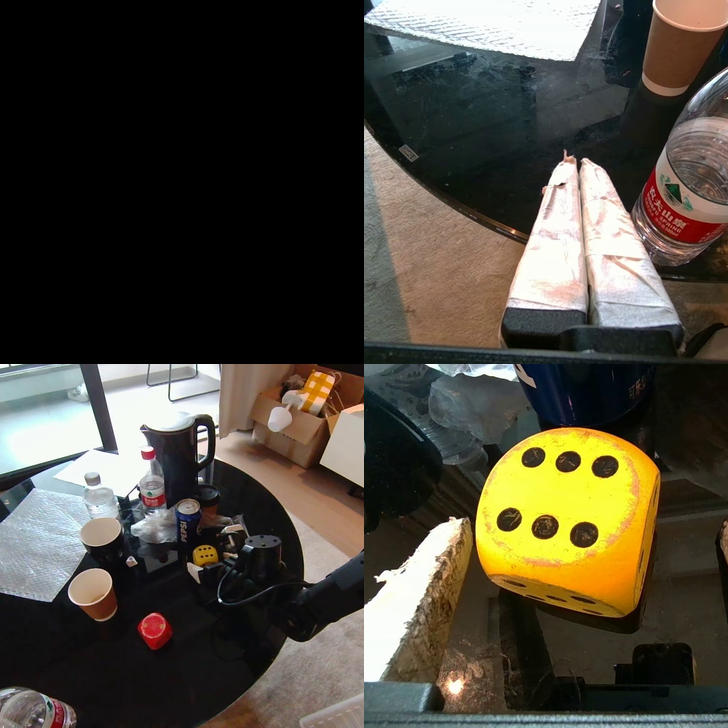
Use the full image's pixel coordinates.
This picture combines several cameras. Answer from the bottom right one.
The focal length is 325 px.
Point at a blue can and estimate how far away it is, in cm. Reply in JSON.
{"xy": [587, 391], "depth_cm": 14.3}
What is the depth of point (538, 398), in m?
0.15
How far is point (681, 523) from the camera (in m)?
0.14
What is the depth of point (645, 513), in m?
0.09
